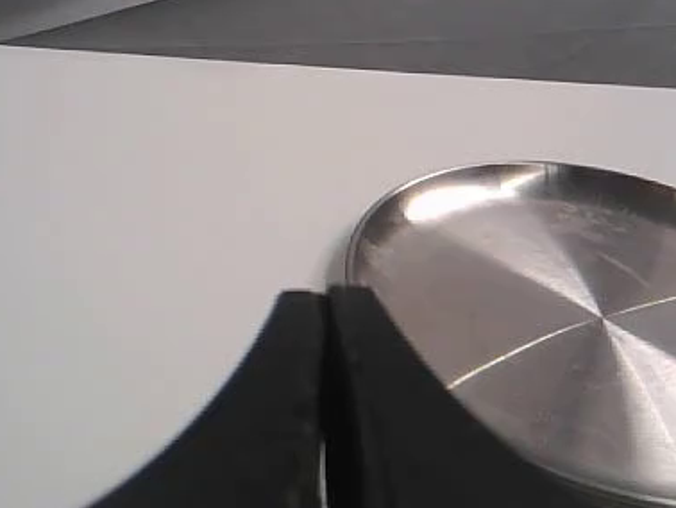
Operator: Tell me how far the end effector's fingertips are from the plate at x=625, y=328. Report lengths in inches.
Robot: About 13.9 inches.
